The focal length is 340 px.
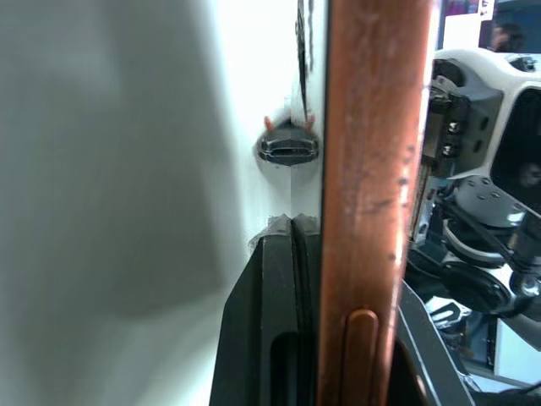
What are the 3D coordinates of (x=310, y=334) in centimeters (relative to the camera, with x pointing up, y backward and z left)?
(-2.4, -6.1, -0.7)

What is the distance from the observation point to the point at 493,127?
5.36 inches

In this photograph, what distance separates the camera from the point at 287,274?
0.068m

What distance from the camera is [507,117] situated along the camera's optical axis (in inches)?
5.17

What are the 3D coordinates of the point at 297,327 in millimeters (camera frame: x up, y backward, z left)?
(-23, -61, -5)

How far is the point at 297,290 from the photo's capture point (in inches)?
2.58

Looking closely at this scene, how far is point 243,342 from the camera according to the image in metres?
0.062

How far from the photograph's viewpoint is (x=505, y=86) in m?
0.133

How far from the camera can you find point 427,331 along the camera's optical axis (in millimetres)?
65

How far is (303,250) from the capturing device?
2.81 inches

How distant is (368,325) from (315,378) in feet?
0.045

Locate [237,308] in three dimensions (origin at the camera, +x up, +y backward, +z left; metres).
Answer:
(-0.021, -0.067, 0.007)

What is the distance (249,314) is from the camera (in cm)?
6.5

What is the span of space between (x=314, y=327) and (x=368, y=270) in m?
0.014
